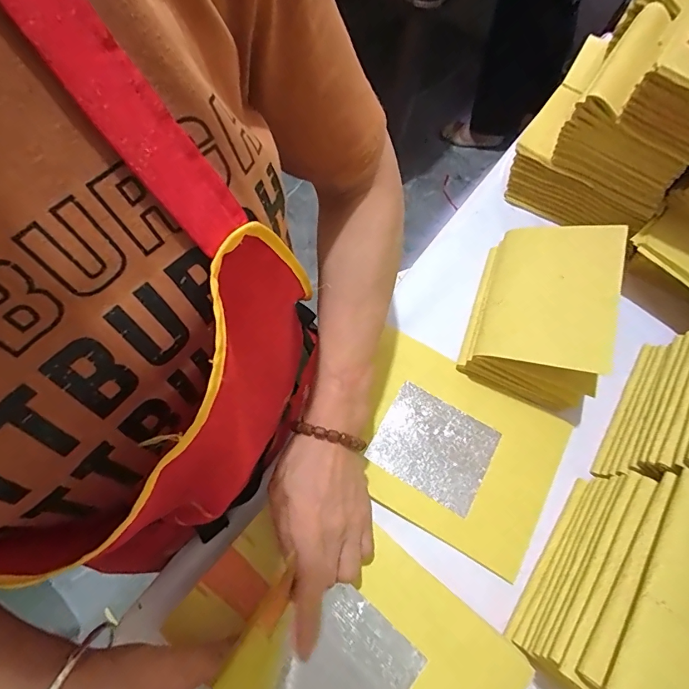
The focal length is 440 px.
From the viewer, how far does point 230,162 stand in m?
0.177

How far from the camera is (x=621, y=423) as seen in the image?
433 mm

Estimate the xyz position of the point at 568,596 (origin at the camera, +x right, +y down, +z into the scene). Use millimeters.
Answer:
(170, 191, 334)

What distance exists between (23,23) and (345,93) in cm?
17.1

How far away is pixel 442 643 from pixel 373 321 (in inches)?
9.72

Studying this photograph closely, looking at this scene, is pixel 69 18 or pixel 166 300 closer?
pixel 69 18

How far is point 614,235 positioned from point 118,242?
0.436 m

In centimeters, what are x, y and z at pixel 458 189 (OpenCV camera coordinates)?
(47.2, -64.2, 182.8)

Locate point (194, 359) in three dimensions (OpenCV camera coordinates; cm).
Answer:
(-6.8, 0.7, 19.9)

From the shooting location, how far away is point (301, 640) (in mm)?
252

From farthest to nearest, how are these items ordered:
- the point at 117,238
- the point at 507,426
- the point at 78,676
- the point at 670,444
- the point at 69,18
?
the point at 507,426
the point at 670,444
the point at 78,676
the point at 117,238
the point at 69,18

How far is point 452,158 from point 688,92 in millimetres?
1621

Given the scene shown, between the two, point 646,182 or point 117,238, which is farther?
point 646,182

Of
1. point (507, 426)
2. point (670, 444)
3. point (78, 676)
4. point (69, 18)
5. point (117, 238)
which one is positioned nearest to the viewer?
point (69, 18)

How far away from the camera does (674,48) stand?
1.138 feet

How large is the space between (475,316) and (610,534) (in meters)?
0.229

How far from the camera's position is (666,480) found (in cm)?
33.7

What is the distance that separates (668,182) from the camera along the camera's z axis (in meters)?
0.434

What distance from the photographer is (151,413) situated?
19.2cm

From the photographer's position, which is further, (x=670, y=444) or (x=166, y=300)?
(x=670, y=444)

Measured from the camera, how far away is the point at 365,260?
332 millimetres

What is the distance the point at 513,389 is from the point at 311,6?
1.185 ft

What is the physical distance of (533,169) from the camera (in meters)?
0.507
